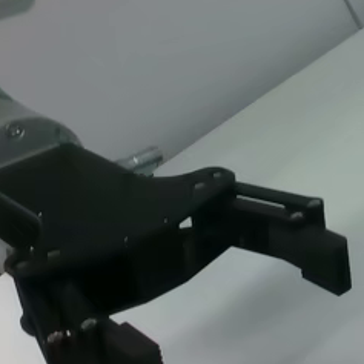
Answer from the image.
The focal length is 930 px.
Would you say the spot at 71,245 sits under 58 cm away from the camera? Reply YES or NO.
YES
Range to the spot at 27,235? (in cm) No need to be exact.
36 cm
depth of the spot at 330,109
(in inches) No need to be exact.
28 in
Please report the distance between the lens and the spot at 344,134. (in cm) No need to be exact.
65 cm
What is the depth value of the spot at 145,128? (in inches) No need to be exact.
34 in
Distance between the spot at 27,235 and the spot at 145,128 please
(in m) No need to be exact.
0.52 m
